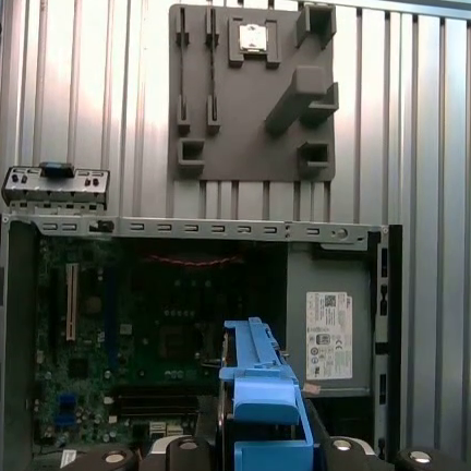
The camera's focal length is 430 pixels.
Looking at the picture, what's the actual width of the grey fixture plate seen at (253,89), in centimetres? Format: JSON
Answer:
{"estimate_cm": 20.5}
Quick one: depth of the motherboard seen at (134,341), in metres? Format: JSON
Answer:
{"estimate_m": 0.498}
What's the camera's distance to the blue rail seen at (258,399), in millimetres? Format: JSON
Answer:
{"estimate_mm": 116}
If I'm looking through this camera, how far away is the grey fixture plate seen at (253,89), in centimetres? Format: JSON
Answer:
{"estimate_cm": 53.8}
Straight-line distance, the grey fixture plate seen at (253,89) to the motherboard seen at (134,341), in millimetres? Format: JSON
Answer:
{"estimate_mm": 339}
